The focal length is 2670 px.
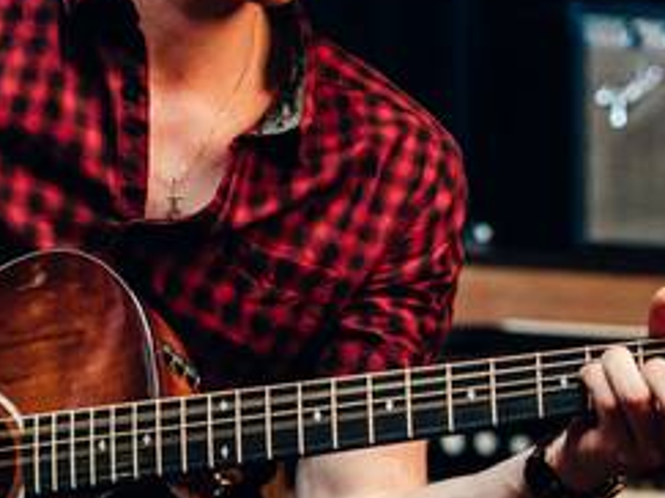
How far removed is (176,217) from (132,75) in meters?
0.14

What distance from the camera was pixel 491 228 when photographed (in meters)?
3.95

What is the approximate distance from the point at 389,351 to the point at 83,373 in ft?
0.99

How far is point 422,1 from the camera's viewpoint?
4365 millimetres

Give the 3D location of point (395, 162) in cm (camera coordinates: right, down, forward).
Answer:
(6, -8, 238)

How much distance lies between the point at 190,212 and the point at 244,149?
0.08m

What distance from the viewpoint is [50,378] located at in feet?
7.01

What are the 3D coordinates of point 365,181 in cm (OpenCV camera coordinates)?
(3, -6, 236)

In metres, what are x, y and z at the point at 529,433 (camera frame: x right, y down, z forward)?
(0.26, 0.24, 3.49)

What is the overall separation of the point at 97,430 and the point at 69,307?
113 millimetres

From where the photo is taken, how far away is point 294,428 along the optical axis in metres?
2.08

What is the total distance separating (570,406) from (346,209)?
1.34 feet

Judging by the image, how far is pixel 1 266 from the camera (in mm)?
2198

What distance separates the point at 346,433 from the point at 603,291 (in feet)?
5.29

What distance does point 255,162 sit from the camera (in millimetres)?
2318

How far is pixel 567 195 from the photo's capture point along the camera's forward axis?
377 cm

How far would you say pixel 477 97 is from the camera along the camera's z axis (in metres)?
4.35

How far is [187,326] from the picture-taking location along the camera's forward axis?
228 cm
